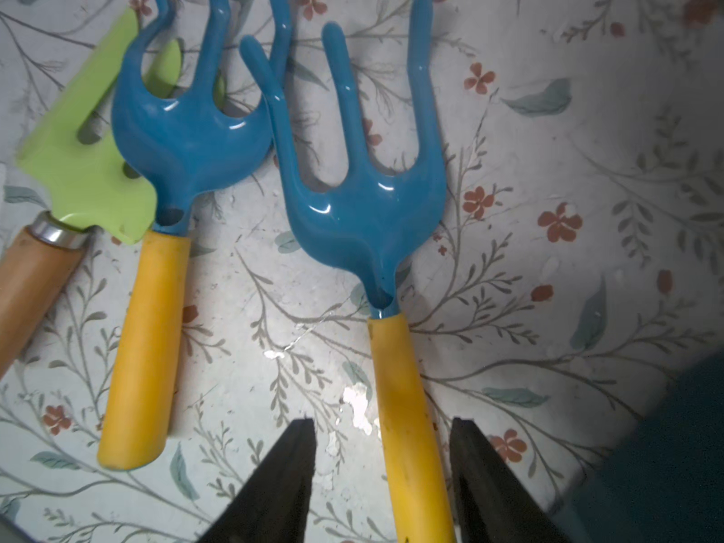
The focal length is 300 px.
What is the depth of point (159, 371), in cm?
13.7
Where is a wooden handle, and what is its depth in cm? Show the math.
Pixel: (147, 355)
Endpoints: (127, 469), (170, 235)
Span in the image = sqrt((170 - 127)**2 + (469 - 235)**2) = 238 px
Actual span ~ 10.0 cm
Distance = focal length * actual span / span in the image = 300 * 10.0 / 238 = 12.6 cm
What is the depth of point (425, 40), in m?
0.133
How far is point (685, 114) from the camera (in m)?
0.126
